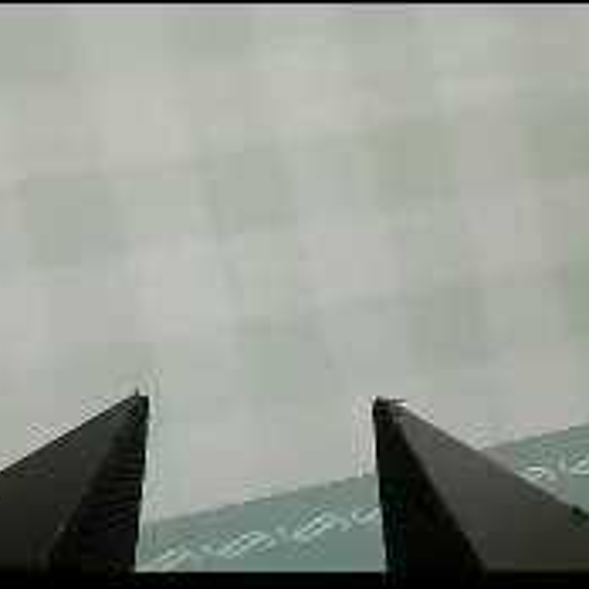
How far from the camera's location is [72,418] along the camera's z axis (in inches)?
13.65

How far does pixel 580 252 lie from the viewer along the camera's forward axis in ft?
1.291

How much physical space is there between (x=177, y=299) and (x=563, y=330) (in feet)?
0.603

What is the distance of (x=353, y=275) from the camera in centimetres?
37.2

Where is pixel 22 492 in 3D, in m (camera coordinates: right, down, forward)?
(-0.028, 0.020, 0.082)

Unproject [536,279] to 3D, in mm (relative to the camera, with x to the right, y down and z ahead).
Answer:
(115, -7, 389)

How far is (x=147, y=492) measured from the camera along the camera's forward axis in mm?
353

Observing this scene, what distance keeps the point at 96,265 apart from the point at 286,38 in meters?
0.132

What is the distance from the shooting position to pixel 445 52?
1.252 ft

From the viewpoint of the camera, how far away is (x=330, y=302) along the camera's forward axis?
0.369 meters

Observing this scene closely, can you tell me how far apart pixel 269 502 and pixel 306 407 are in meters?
0.046

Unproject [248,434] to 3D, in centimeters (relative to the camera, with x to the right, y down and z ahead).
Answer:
(-2.0, 6.3, 36.2)

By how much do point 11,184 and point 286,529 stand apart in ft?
0.634

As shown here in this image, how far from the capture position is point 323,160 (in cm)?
36.9

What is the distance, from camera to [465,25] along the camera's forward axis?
38.4 centimetres

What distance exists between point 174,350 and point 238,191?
76 millimetres

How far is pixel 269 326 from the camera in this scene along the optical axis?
364 mm

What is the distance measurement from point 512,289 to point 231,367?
13.8 cm
